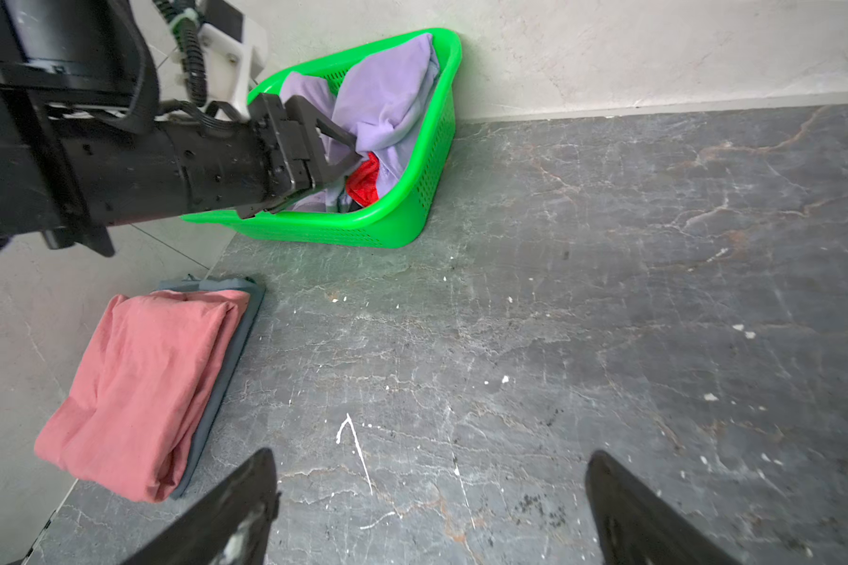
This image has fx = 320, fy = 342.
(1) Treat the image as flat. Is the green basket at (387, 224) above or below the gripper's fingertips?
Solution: above
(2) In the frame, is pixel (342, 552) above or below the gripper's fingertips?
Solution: below
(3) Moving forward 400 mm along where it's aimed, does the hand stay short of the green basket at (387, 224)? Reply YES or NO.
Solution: NO
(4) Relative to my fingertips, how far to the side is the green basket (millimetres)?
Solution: 40 to the left
